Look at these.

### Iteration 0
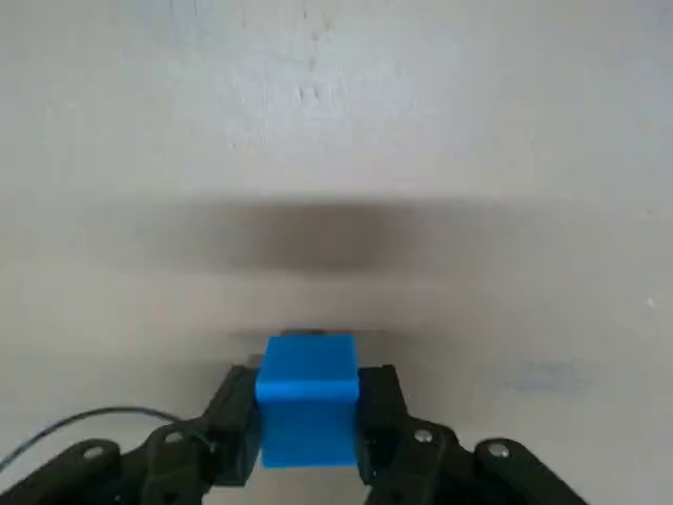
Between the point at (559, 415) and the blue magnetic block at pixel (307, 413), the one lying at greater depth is the point at (559, 415).
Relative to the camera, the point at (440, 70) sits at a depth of 6.0 inches.

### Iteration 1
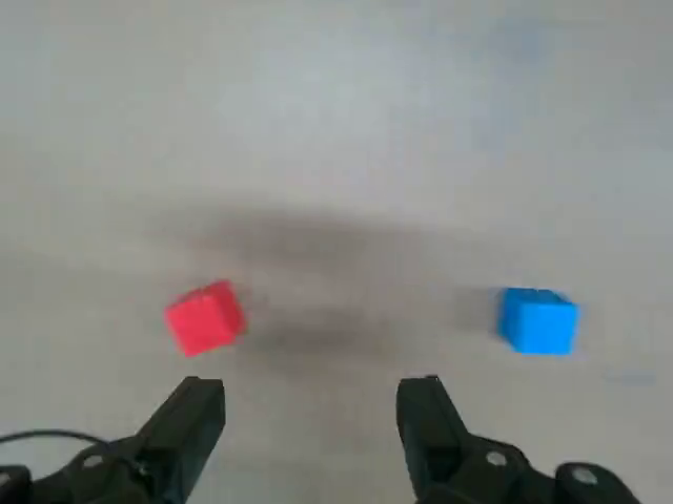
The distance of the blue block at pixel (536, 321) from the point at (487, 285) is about 1.6 inches.
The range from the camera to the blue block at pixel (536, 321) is 10.2 inches.
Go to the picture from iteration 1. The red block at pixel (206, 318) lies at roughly 10.1 inches from the camera.
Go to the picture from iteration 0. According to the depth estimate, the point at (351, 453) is 5.1 inches from the camera.
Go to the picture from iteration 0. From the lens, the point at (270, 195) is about 6.4 inches away.
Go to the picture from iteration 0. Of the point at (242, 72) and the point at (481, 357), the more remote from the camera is the point at (481, 357).
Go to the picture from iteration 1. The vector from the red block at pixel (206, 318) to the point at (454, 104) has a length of 8.1 inches.
